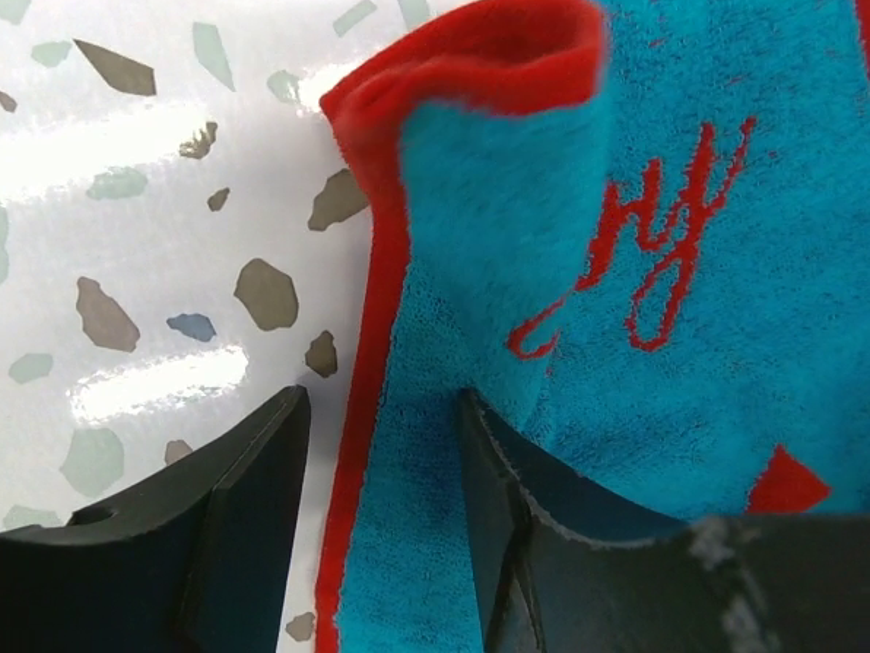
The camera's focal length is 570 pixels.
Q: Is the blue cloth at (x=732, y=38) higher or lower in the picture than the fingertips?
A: In the picture, the blue cloth at (x=732, y=38) appears higher than the fingertips.
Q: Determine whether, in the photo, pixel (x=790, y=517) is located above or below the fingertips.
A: Pixel (x=790, y=517) appears below the fingertips in the photo.
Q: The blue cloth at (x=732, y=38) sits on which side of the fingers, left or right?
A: I'm going with right.
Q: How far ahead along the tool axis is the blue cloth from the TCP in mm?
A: 58 millimetres more.
